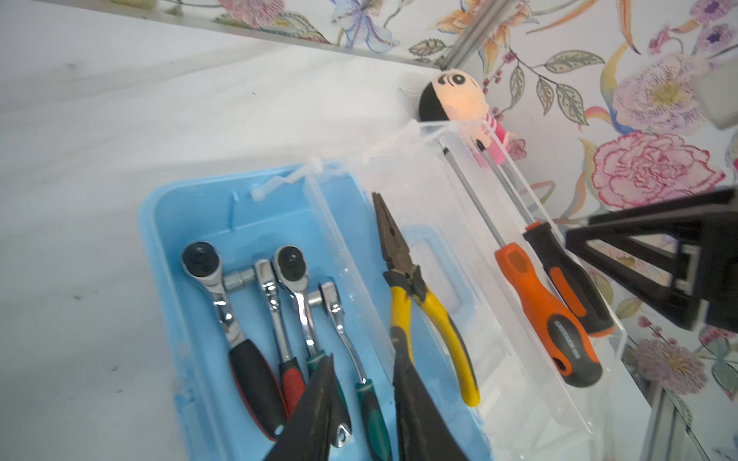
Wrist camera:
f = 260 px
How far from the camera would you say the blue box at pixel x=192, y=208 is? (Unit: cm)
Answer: about 18.4 centimeters
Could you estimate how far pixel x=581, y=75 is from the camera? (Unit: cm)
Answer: about 46.7 centimeters
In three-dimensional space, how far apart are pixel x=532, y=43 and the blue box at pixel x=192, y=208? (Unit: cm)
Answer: about 65.0 centimeters
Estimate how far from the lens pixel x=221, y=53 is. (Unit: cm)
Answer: about 32.1 centimeters
